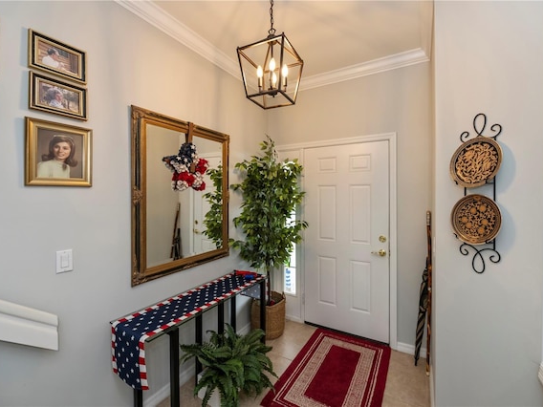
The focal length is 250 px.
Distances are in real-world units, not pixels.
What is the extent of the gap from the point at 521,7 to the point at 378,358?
8.62ft

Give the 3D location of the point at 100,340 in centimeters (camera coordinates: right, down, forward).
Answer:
(-100, 81, 153)

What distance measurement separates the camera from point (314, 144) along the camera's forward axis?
110 inches

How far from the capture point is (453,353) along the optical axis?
1.44 meters

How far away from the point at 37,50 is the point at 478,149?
2.30 meters

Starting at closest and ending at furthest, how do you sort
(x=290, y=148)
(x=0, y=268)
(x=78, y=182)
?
(x=0, y=268)
(x=78, y=182)
(x=290, y=148)

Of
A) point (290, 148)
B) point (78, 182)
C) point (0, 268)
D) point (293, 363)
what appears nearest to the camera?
point (0, 268)

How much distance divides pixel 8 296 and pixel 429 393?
2643 mm

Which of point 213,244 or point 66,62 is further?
point 213,244

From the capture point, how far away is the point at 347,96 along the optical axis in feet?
8.62

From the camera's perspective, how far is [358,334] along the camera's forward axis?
8.61 ft

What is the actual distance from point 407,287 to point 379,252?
0.40 meters

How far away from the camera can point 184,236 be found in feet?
6.68

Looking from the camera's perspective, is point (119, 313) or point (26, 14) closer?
point (26, 14)

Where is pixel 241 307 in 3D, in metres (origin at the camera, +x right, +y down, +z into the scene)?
(-0.31, 1.07, 2.65)

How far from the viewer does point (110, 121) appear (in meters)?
1.57

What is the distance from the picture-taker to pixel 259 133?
2940mm

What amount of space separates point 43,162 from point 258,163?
181 centimetres

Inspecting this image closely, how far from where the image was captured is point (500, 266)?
51.5 inches

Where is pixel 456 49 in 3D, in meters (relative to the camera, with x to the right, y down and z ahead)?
(1.05, -0.88, 1.41)

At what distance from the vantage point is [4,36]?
1187 mm

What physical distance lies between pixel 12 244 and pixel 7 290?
21 centimetres

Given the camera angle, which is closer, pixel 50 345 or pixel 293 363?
pixel 50 345
